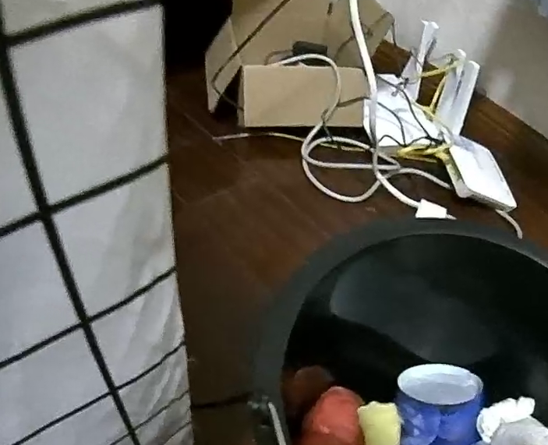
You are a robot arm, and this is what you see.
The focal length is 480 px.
The image puts pixel [450, 127] at a depth of 0.749 m.
The estimated distance from pixel [244, 339] to pixel [428, 33] is 0.670 m.
From where the picture was taken, pixel [38, 269] is about 0.101 m away.
